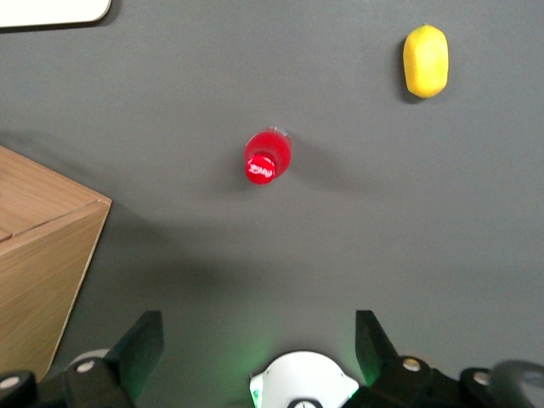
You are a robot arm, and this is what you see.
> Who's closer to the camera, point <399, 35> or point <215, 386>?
Point <399, 35>.
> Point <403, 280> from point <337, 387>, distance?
About 7.9 inches.
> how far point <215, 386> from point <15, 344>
About 12.6 inches.
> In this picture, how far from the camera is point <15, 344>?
About 16.4 inches.
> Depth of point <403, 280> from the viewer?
About 20.3 inches.
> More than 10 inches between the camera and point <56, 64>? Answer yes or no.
Yes.
